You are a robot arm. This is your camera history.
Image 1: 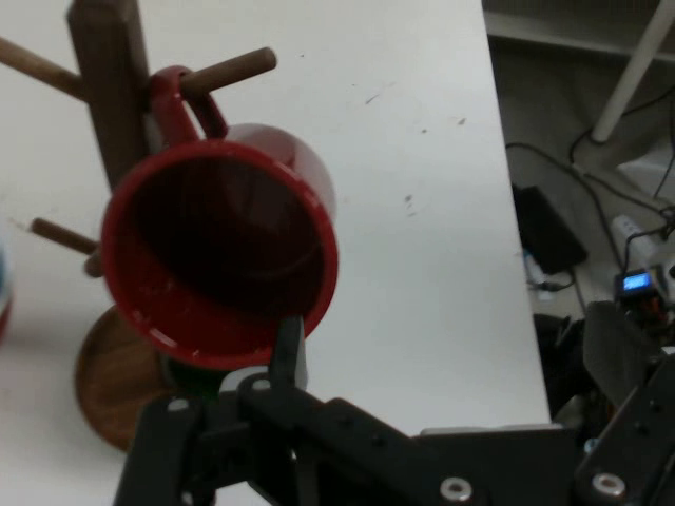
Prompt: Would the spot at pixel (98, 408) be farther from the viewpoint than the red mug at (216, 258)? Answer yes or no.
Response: yes

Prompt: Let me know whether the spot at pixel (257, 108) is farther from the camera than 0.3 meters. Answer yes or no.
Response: yes

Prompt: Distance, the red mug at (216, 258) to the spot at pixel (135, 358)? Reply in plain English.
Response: The red mug at (216, 258) and the spot at pixel (135, 358) are 0.151 meters apart.

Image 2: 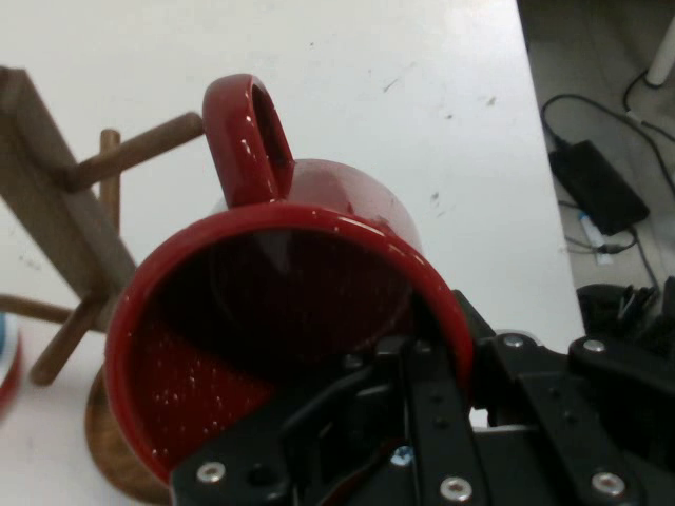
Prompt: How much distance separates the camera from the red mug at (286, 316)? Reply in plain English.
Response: Looking through the camera, the red mug at (286, 316) is about 0.226 meters away.

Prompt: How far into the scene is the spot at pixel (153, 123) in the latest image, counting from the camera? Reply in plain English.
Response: Looking through the camera, the spot at pixel (153, 123) in the latest image is about 0.631 meters away.

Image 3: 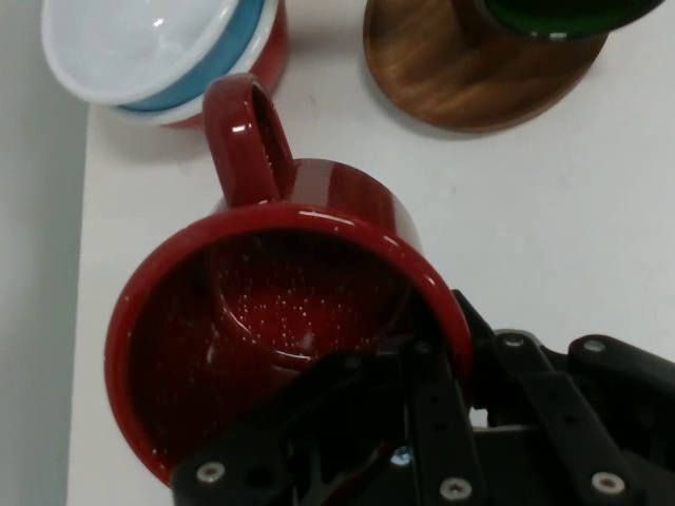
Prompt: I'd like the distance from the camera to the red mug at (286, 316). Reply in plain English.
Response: The camera is separated from the red mug at (286, 316) by 0.220 meters.

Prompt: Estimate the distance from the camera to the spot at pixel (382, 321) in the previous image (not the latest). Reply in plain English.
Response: The range from the camera to the spot at pixel (382, 321) in the previous image (not the latest) is 0.223 meters.

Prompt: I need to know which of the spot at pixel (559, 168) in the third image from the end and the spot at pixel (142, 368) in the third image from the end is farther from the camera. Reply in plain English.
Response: Between the spot at pixel (559, 168) in the third image from the end and the spot at pixel (142, 368) in the third image from the end, the object deeper in the scene is the spot at pixel (559, 168) in the third image from the end.

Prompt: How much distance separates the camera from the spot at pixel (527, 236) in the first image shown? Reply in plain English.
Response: The camera sees the spot at pixel (527, 236) in the first image shown at a depth of 1.429 meters.

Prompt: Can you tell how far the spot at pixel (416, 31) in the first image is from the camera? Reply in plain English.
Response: The range from the camera to the spot at pixel (416, 31) in the first image is 0.823 meters.

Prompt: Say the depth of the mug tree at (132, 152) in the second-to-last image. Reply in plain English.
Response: The range from the camera to the mug tree at (132, 152) in the second-to-last image is 0.223 meters.

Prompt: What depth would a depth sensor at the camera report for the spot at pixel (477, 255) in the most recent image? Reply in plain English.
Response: The distance from the camera to the spot at pixel (477, 255) in the most recent image is 0.362 meters.

